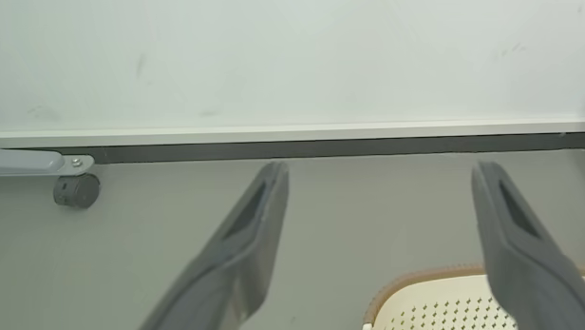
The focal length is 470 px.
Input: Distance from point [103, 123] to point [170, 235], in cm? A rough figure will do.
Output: 23 cm
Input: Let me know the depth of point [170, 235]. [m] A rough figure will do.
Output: 0.74 m
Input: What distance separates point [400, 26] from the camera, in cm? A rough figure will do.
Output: 66 cm
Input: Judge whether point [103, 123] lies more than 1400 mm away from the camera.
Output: No
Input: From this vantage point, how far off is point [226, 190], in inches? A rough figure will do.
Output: 31 in
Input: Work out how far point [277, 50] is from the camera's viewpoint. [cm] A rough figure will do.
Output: 70 cm
